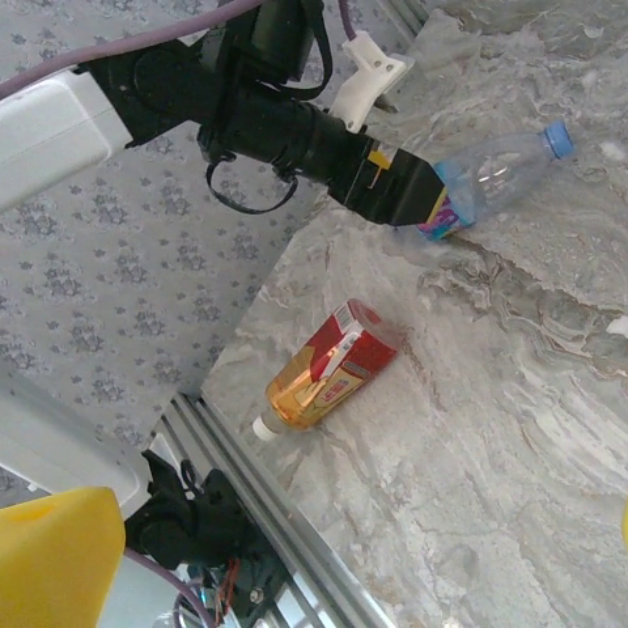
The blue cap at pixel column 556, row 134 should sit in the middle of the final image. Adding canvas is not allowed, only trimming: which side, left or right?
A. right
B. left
B. left
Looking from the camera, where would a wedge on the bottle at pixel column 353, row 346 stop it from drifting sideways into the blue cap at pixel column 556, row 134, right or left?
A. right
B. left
A. right
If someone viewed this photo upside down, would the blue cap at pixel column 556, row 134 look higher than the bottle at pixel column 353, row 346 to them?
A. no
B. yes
A. no
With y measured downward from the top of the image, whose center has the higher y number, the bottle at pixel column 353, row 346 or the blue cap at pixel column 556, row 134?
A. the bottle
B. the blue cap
A. the bottle
